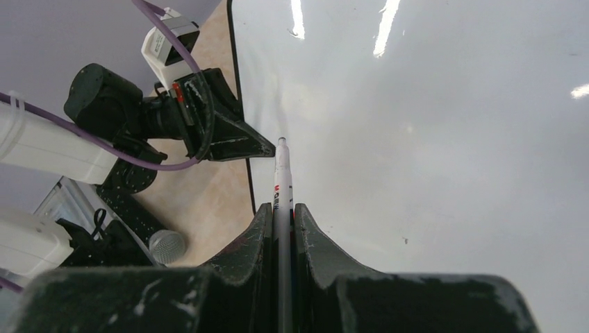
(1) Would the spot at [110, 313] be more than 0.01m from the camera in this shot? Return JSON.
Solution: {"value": true}
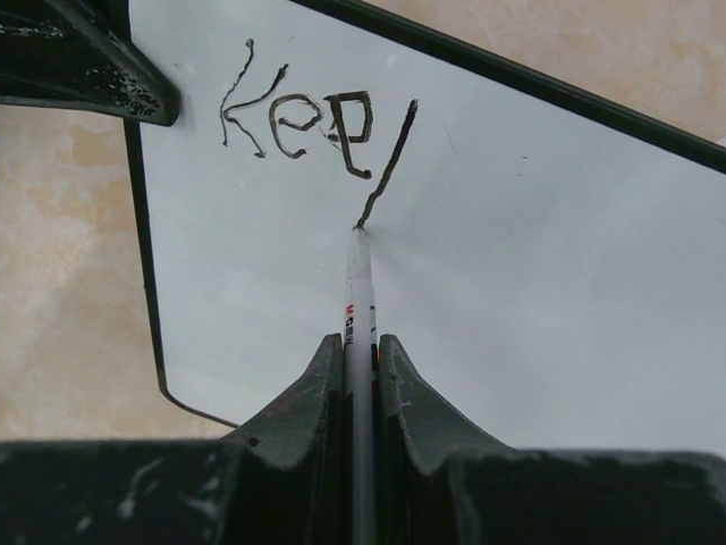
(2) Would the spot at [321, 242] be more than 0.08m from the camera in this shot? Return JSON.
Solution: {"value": true}
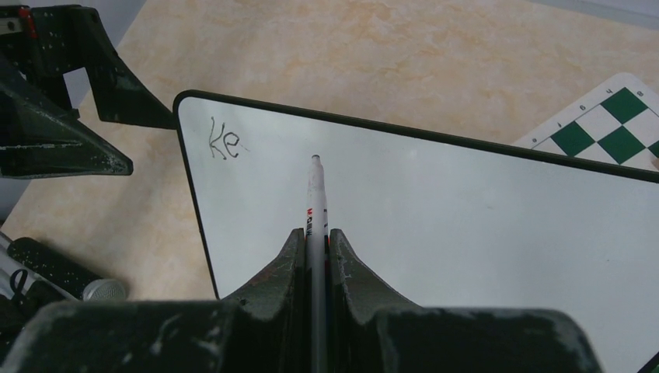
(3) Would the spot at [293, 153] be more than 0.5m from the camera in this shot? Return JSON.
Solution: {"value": false}
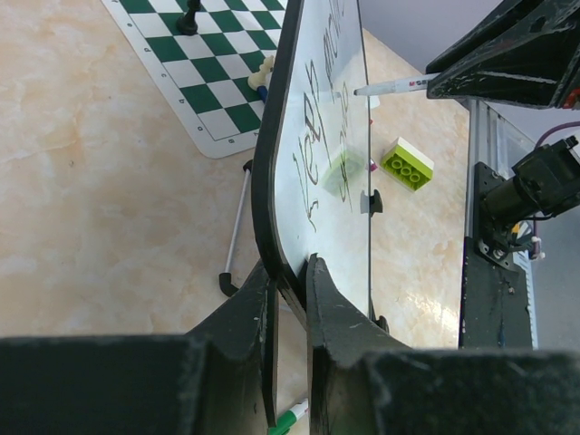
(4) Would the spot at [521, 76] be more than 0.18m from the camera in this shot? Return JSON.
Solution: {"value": true}
